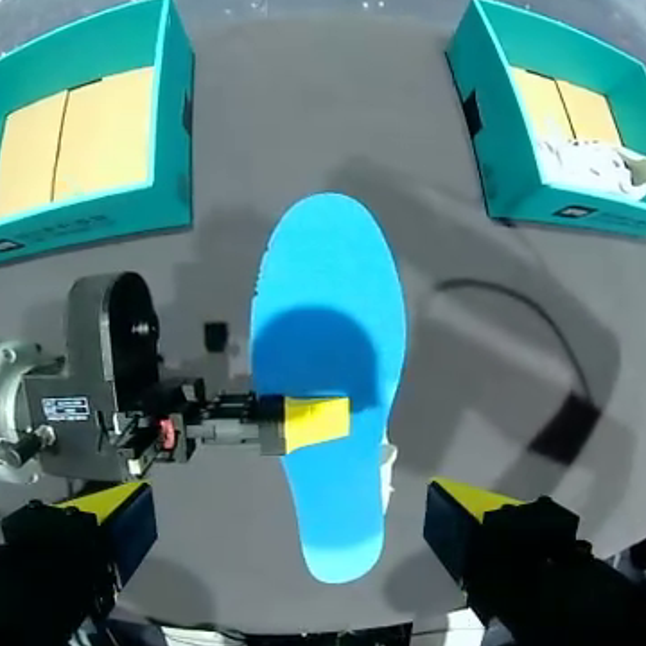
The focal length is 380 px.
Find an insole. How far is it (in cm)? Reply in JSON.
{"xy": [327, 313], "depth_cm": 20.6}
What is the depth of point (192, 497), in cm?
47.6
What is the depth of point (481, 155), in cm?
42.4
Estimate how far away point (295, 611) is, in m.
0.481
